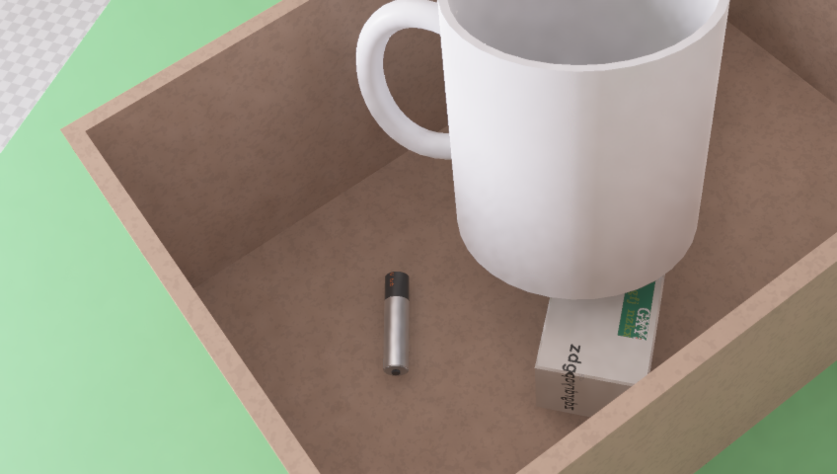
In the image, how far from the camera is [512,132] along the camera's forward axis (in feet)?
1.053

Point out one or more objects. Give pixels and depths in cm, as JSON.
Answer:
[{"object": "battery", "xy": [396, 324], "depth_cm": 42.3}]

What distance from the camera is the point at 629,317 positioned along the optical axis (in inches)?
15.05

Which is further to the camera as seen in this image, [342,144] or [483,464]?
[342,144]

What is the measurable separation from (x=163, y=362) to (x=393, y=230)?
11.5 cm

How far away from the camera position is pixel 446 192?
467 millimetres

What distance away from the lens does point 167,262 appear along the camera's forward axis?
1.061ft

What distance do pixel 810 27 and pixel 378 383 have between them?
246 millimetres

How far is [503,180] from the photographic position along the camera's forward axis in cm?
33.8

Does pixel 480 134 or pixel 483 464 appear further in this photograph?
pixel 483 464

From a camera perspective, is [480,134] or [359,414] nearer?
[480,134]

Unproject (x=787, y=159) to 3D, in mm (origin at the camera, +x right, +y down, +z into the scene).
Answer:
(164, -34, 456)

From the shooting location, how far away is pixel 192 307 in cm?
31.4

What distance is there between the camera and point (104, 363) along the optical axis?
1.456 ft

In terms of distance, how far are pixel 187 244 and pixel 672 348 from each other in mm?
205

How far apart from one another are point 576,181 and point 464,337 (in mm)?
122

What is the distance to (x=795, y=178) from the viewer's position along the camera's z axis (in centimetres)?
45.1

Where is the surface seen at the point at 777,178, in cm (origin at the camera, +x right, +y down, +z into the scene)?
(15.8, -2.6, 45.2)
